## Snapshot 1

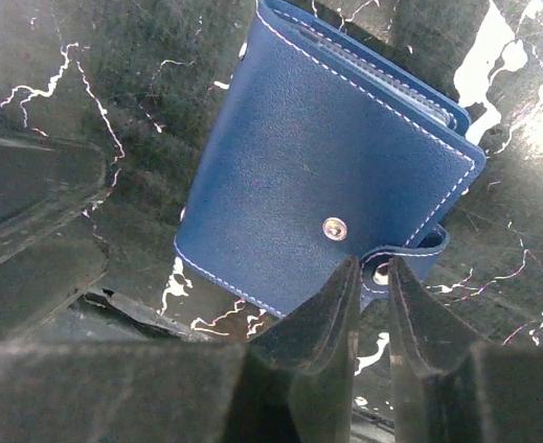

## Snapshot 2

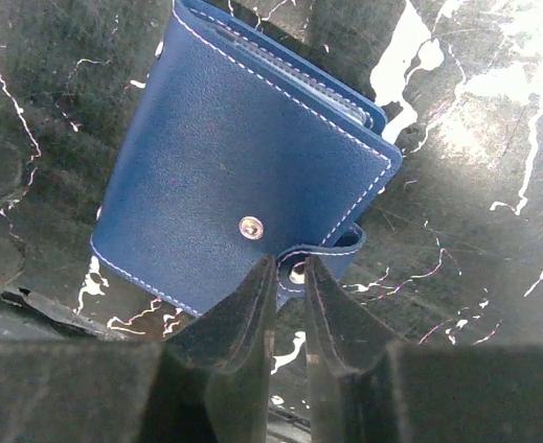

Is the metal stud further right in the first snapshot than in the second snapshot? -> yes
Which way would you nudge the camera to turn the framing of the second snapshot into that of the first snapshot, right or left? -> left
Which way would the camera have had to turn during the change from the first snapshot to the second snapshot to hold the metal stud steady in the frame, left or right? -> left
